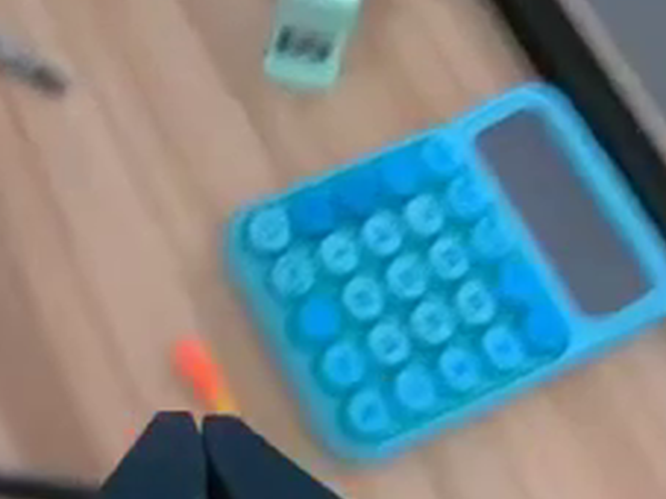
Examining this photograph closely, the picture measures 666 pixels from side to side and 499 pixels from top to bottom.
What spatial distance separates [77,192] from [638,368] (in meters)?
0.24

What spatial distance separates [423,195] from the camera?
40.0 centimetres

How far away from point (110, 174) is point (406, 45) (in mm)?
150

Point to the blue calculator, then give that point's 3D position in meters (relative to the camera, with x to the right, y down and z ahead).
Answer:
(447, 283), at (0.042, 0.013, 0.388)

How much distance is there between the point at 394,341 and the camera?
370 millimetres

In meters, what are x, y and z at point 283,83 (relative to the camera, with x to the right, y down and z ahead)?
(-0.024, -0.073, 0.428)

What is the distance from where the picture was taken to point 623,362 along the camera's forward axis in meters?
0.42

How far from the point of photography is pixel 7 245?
373mm

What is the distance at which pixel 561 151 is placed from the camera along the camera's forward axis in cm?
42.1

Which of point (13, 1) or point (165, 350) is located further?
point (13, 1)

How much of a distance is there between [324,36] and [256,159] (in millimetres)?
58

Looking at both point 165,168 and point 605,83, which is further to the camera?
point 605,83

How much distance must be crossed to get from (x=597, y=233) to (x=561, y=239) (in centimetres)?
1.4

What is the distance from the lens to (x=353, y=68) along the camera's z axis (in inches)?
17.43

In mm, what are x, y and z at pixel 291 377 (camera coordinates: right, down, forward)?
(-17, 49, 368)

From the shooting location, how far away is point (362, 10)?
0.46 metres

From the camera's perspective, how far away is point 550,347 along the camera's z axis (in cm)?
38.6

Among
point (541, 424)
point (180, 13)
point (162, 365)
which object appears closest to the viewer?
point (162, 365)
